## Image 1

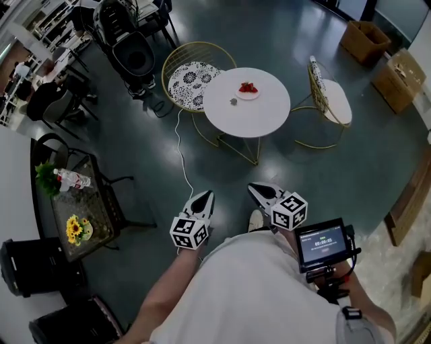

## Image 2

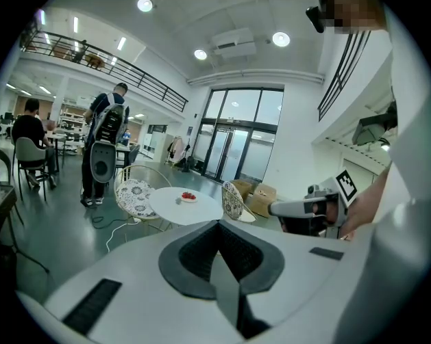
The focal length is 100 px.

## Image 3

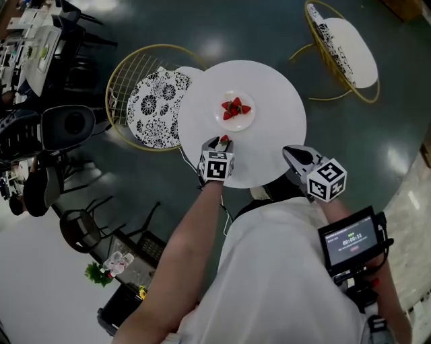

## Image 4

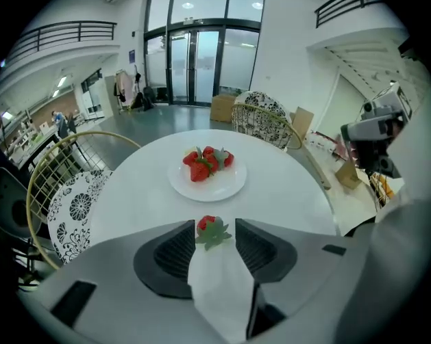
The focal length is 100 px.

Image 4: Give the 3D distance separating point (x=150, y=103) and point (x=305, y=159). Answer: 14.7 ft
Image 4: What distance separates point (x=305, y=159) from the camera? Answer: 5.5 ft
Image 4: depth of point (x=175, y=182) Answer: 0.6 ft
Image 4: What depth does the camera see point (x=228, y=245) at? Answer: 0.4 ft
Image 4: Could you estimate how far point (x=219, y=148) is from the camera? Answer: 0.9 ft
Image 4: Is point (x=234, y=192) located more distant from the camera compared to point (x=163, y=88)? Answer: Nope
